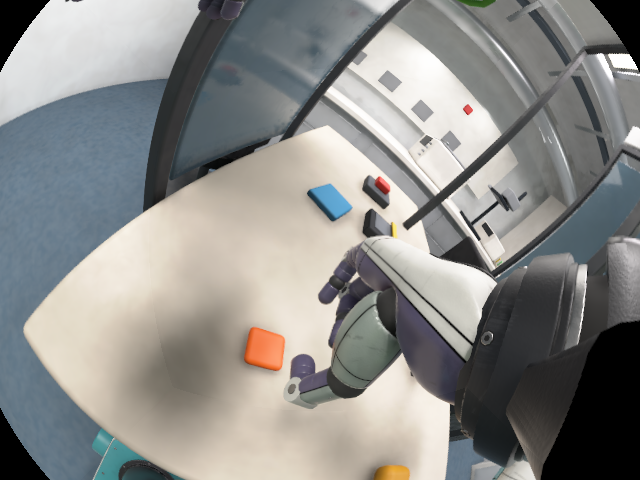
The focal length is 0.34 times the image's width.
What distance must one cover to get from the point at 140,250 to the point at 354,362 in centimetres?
24.9

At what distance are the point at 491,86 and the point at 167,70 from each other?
4.29 meters

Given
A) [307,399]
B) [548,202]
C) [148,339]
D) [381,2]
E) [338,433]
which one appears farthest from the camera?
[548,202]

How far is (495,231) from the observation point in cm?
281.3

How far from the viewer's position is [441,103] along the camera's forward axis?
2.06m

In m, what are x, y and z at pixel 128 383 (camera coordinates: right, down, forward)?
(-0.171, 0.128, 0.109)

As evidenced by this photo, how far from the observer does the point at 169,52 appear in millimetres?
1514

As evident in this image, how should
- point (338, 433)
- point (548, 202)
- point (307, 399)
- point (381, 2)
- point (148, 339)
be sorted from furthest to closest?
point (548, 202)
point (381, 2)
point (338, 433)
point (148, 339)
point (307, 399)

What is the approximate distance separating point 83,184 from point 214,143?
1.27 m

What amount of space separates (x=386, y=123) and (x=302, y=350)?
2.95 meters

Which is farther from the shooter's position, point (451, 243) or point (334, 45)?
point (451, 243)

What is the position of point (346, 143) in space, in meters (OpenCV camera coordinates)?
(0.136, -0.494, 1.036)

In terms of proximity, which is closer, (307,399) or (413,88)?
(307,399)

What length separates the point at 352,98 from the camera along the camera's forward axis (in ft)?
7.96

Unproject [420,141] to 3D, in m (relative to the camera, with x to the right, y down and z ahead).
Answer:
(1.059, -1.038, 1.967)

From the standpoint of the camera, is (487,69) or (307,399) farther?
(487,69)

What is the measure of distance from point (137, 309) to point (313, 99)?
710 mm

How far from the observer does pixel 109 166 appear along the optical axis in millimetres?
881

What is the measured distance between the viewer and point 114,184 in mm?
867

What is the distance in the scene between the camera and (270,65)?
276 mm

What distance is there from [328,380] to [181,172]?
0.36 m

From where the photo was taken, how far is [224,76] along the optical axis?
0.21 meters

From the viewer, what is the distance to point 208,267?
24.0 centimetres
